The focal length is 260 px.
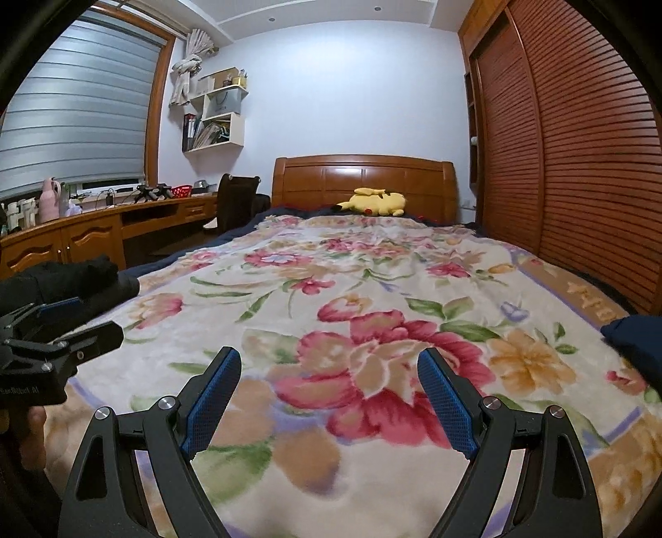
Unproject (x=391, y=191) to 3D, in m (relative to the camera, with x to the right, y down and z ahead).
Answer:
(0.396, -0.573, 1.633)

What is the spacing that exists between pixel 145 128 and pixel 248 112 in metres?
0.905

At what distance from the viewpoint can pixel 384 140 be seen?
1.631 meters

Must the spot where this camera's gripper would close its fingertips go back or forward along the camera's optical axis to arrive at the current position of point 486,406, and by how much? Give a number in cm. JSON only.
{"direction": "back", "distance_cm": 6.0}

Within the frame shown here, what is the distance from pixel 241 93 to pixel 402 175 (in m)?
1.485

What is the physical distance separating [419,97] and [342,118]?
24.16 inches

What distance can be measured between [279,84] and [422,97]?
1.116 metres

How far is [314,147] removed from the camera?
67.45 inches

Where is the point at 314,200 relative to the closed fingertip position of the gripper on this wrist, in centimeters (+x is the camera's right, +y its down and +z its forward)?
(-11.1, -56.0, 158.1)

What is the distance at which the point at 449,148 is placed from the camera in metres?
1.562

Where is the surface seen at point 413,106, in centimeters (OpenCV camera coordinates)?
(60.1, -125.3, 154.5)

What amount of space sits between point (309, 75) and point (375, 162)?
94.7 cm

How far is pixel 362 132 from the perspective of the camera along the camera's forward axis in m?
1.646

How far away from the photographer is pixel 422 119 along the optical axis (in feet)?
5.099

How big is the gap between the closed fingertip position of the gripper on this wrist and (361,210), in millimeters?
1439

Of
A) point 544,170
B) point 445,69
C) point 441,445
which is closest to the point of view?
point 441,445

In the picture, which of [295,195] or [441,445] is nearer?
[441,445]

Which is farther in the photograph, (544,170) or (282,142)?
(282,142)

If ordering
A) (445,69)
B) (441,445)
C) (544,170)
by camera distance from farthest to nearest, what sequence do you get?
1. (445,69)
2. (544,170)
3. (441,445)

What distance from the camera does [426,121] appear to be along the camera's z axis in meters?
1.551

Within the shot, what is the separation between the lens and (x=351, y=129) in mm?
1653

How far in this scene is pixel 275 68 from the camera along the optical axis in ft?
5.319

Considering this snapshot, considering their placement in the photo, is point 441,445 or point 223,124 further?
point 223,124

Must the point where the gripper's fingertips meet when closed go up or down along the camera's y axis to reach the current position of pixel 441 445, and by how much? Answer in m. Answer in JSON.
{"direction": "down", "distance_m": 0.101}

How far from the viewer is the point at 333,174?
1669 millimetres

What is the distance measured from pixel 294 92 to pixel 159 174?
4.243ft

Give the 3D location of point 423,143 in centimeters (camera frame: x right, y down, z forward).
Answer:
(65.0, -94.6, 158.9)
